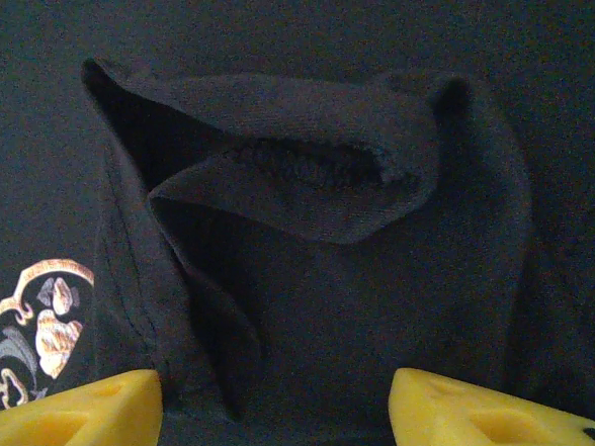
Should a planner that only sees the left half of the picture be able to grasp the tan ornamental emblem?
A: yes
B: no
Answer: A: yes
If the gripper's shell got scuffed by the tan ornamental emblem, which side, left or right in the camera's view, would the scuff most likely be on?
A: right
B: left
Answer: B: left
